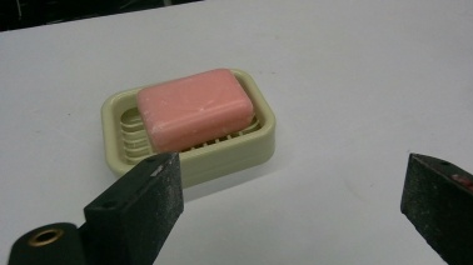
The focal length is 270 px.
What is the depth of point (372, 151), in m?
0.235
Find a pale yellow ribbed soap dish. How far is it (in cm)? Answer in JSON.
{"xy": [230, 153], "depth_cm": 19.5}
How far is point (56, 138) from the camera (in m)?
0.224
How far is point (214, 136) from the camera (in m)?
0.201
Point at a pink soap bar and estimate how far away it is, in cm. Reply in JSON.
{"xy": [194, 108], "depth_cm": 19.1}
